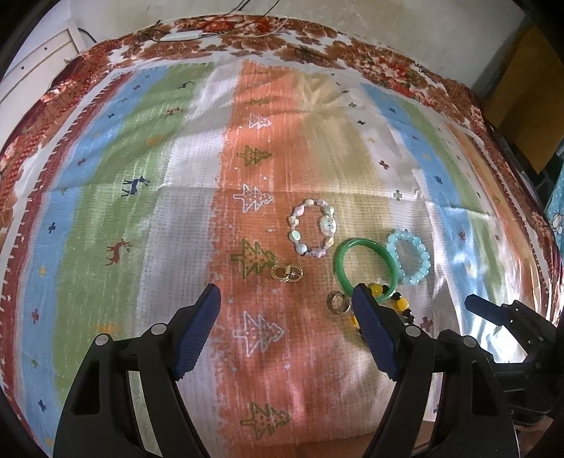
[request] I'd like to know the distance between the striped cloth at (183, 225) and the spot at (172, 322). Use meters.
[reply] I get 0.140 m.
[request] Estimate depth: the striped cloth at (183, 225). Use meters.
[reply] 0.197 m, roughly.
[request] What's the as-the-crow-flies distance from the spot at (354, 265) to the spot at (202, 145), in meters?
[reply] Somewhere around 0.233 m.
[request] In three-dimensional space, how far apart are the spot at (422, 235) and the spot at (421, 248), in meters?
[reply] About 0.024 m, straight-line.
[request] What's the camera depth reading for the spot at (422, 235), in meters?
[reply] Around 0.252 m.
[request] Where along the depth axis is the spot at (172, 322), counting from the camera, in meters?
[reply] Maybe 0.077 m.
